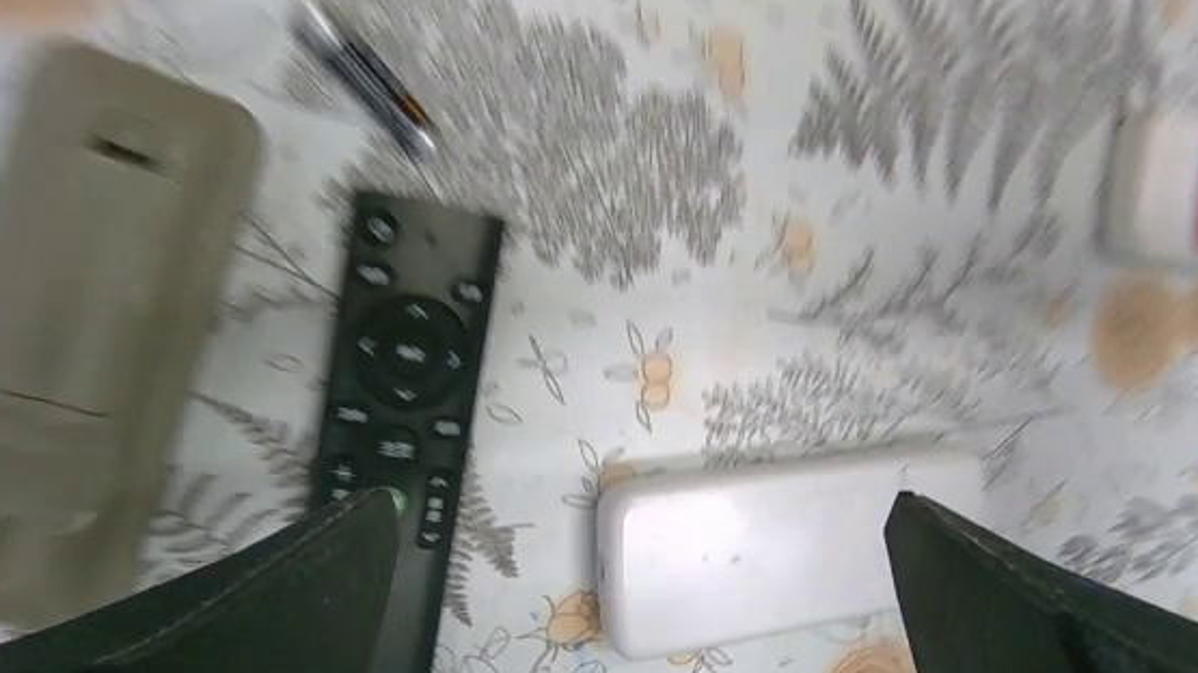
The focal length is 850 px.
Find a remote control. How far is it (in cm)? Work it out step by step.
Position in the image: (415, 352)
Edge pixels: (313, 466), (458, 488)
Size in pixels = sqrt((458 - 313)^2 + (488 - 466)^2) = 147 px
Real size: about 3.7 cm
Depth = focal length * real size / size in pixels = 850 * 3.7 / 147 = 21.4 cm
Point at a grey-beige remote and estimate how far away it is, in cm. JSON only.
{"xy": [96, 320], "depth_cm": 18.6}
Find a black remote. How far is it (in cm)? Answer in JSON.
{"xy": [402, 449], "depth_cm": 22.0}
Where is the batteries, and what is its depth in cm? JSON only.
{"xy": [365, 78], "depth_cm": 21.3}
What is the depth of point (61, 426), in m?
0.187
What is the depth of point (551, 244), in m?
0.240
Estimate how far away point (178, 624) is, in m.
0.088
